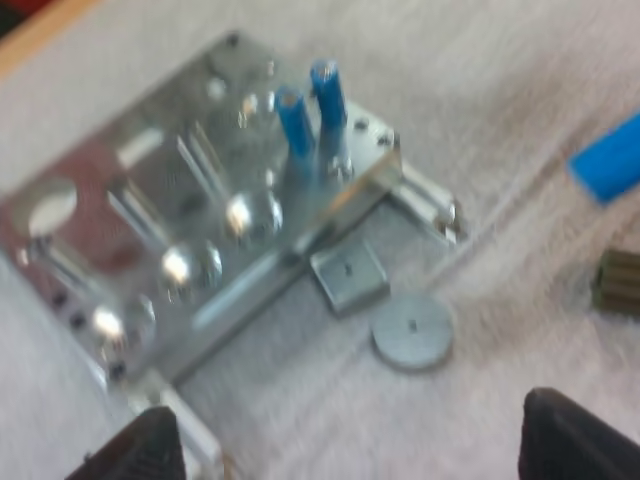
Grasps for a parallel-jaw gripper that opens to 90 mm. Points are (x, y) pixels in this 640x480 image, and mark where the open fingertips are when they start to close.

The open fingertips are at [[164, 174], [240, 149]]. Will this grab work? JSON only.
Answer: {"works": true}

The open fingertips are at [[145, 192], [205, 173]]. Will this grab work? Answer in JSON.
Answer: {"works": false, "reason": "finger_hits_object"}

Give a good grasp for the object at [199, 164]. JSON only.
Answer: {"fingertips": [[165, 164], [240, 158]]}

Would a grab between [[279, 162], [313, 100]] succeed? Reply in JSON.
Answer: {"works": false, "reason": "blocked"}

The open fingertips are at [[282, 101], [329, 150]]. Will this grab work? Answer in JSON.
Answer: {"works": true}

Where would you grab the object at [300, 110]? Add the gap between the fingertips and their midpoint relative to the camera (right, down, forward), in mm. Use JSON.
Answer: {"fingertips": [[271, 107], [327, 152]], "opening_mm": 58, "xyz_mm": [-23, -81, 405]}

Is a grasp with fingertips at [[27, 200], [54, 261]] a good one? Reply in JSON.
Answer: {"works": false, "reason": "finger_hits_object"}

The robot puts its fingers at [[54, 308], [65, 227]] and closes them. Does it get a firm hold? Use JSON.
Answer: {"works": true}

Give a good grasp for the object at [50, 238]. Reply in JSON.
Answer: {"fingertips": [[41, 287], [89, 242]]}

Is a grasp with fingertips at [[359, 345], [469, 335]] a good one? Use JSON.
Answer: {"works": true}

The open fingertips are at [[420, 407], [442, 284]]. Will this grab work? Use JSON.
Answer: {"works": true}

